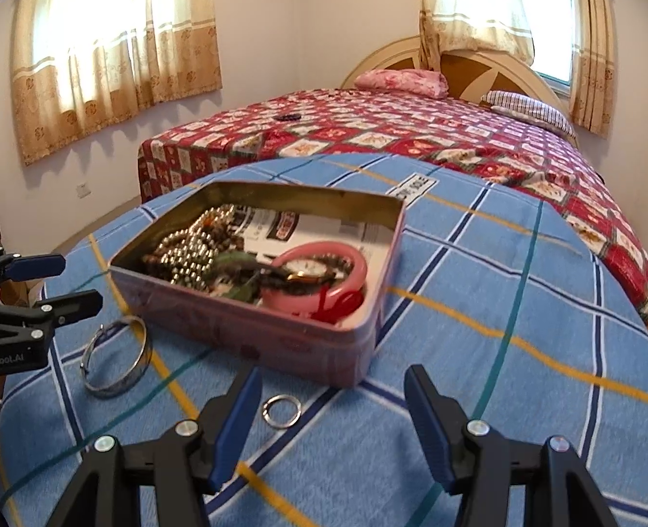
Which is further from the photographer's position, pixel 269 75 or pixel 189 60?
pixel 269 75

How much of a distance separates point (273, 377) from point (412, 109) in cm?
123.2

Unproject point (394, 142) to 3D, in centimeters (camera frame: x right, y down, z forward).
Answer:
(13.4, -23.9, 53.5)

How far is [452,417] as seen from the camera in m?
0.07

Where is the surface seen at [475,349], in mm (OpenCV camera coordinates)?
(94, 52, 161)

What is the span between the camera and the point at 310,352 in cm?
14.1

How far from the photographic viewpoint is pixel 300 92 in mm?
1649

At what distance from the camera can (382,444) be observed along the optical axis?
0.12m

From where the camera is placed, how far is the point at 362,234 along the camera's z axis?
0.865 ft

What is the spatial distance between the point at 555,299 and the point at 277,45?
283.7 centimetres

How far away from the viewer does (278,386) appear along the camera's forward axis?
15.5 cm

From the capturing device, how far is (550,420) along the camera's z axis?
112mm

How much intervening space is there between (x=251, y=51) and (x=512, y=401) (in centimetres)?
270.4

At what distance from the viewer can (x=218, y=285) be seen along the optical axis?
225mm

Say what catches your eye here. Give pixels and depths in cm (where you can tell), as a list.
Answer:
- table (556, 352): 14.8 cm
- red patterned cover (411, 129)
- pink tin box (261, 332): 14.6 cm
- silver bangle (116, 356)
- white label (411, 185): 35.0 cm
- small silver ring (282, 411)

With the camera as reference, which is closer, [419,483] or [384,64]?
[419,483]

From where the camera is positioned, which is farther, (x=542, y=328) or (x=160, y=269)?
(x=160, y=269)

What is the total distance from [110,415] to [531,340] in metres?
0.28
